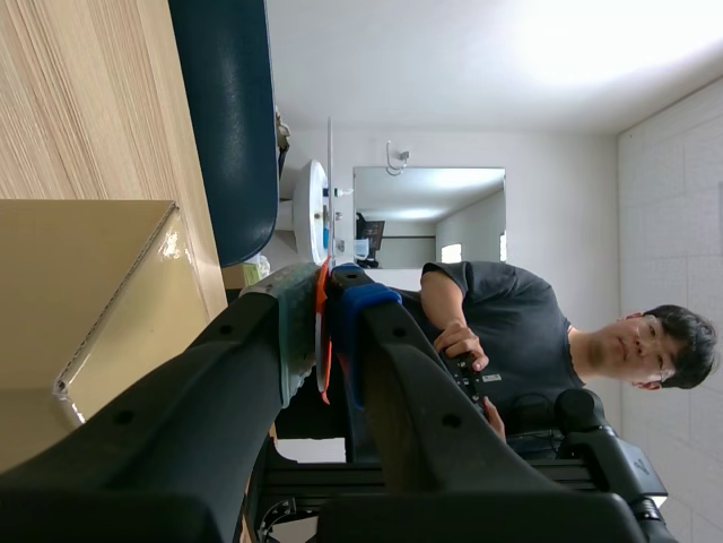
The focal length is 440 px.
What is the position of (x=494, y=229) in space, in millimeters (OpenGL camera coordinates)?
(766, 239, -2693)

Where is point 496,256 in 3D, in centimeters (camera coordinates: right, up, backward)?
(77.4, 7.3, -267.4)

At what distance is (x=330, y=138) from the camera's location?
8.201 feet

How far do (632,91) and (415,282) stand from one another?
1470mm

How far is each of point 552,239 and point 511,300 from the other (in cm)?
168.0

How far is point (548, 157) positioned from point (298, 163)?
57.35 inches

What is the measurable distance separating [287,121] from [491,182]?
1.26 metres

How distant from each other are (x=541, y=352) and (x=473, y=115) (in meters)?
1.65

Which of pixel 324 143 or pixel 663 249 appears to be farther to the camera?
pixel 324 143

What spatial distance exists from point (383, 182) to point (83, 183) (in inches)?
98.47

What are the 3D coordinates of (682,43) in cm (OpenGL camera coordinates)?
(118.8, 84.8, -164.8)

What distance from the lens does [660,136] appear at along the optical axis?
7.319 feet

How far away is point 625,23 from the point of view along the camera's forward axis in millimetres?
1530

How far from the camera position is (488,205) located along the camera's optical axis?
2762 millimetres

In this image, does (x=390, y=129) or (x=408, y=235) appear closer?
(x=390, y=129)

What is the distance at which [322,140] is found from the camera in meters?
2.57

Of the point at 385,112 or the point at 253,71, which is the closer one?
the point at 253,71

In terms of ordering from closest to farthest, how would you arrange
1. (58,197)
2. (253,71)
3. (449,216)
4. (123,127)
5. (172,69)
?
(58,197), (123,127), (172,69), (253,71), (449,216)

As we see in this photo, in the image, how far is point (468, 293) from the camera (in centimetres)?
105.8

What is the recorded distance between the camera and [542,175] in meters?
2.58

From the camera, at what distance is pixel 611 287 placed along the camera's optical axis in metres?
2.57

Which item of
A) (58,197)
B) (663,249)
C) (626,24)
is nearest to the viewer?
(58,197)

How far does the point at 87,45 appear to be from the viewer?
0.944ft
